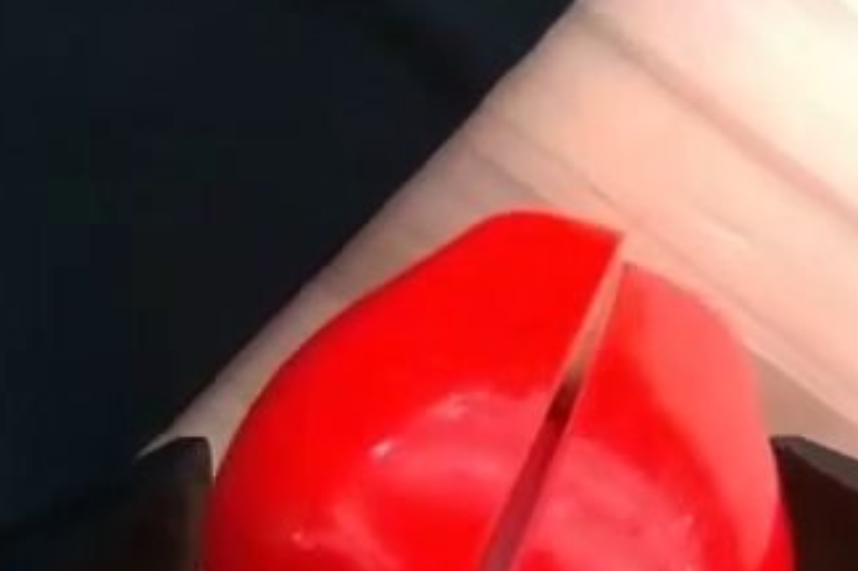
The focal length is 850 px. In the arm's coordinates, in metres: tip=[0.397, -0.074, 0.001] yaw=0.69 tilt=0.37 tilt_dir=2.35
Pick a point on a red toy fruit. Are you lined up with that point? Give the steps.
Red toy fruit: at (493, 509)
Going straight down, the gripper lands at: (503, 467)
Error right in the image ≈ -0.004 m
Error up in the image ≈ 0.003 m
Image right, in the arm's axes = (cos(yaw), sin(yaw)) = (cos(0.69), sin(0.69)) = (0.771, 0.637)
Image up, in the arm's axes = (-sin(yaw), cos(yaw)) = (-0.637, 0.771)
Move = error right × image right + error up × image up = -0.004 × (0.771, 0.637) + 0.003 × (-0.637, 0.771) = (-0.005, 0.000) m
New position = tip + move = (0.397, -0.074) + (-0.005, 0.000) = (0.392, -0.074) m
Distance to move = √((-0.005)² + 0.000²) = 0.005 m
Lined up (within 0.02 m)? 0.005 < 0.02, so yes
